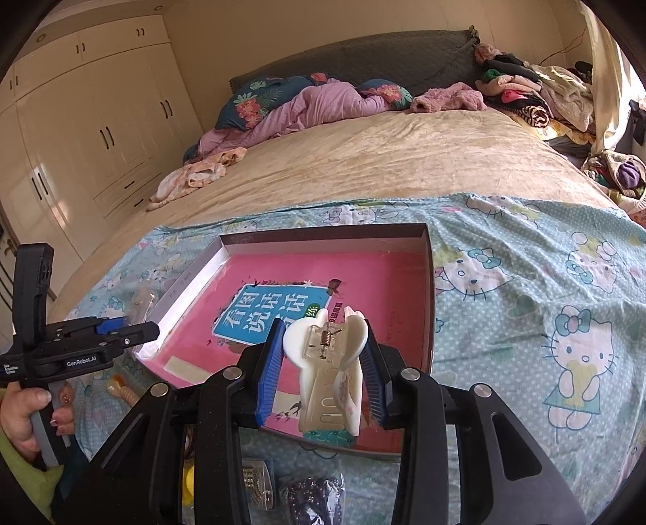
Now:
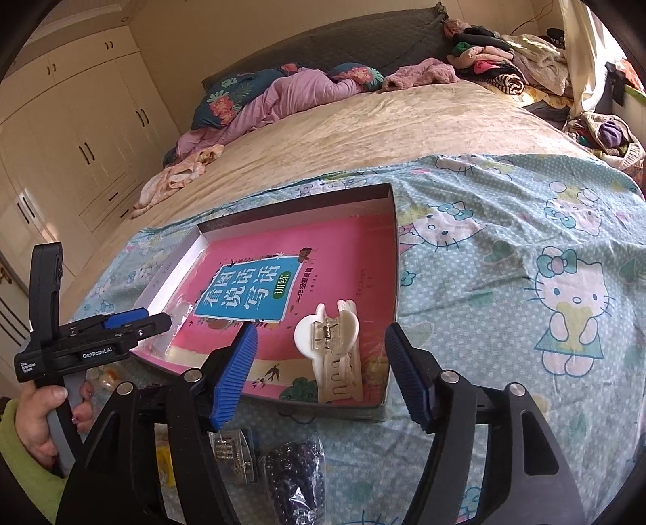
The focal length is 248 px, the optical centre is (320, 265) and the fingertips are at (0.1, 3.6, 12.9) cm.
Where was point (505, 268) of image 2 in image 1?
[526, 324]
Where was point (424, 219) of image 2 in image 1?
[454, 264]
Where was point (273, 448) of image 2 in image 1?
[297, 481]
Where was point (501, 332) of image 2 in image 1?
[516, 386]
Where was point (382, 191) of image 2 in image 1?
[417, 231]
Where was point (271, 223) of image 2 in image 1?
[298, 247]
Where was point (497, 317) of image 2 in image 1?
[514, 372]
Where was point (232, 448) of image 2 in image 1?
[253, 477]
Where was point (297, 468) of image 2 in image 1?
[318, 500]
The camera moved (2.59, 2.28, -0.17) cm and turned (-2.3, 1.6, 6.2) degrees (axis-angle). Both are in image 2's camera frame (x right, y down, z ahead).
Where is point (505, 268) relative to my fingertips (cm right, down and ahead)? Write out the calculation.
Match in image 1: (526, 324)
Lens distortion: too large to triangulate
Depth ≈ 16.1 cm
Right of the camera ≈ 15.1 cm
Down from the camera ≈ 0.3 cm
Offset = (right, down, depth) - fingertips = (15.1, 0.3, 16.1) - (0.1, 3.6, 12.9) = (15.0, -3.3, 3.2) cm
Would the fingertips close on that exact spot? no
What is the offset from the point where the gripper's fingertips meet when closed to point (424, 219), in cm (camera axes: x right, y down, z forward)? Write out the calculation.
Match in image 1: (454, 264)
Lens distortion: too large to triangulate
Depth ≈ 24.6 cm
Right of the camera ≈ 11.0 cm
Down from the camera ≈ -4.8 cm
Offset = (right, down, depth) - fingertips = (11.0, -4.8, 24.6) - (0.1, 3.6, 12.9) = (10.9, -8.4, 11.7) cm
Would the fingertips close on that exact spot? no
